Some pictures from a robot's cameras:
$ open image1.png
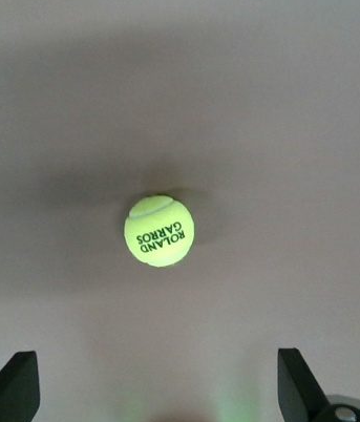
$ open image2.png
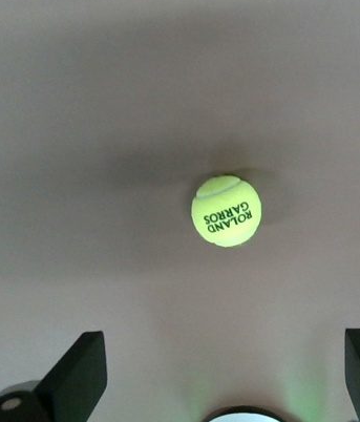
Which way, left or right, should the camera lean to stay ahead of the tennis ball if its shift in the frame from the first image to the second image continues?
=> right
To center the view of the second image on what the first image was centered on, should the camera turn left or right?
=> right
